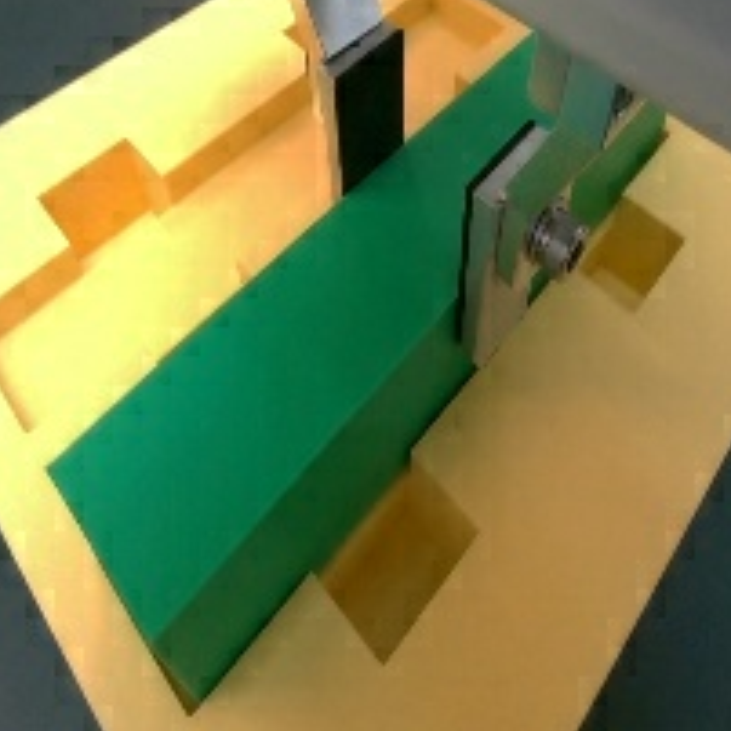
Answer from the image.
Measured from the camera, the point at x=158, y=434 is 11.3 cm away.
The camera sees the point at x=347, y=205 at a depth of 14.2 cm.
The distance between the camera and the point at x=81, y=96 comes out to 21.4 cm.
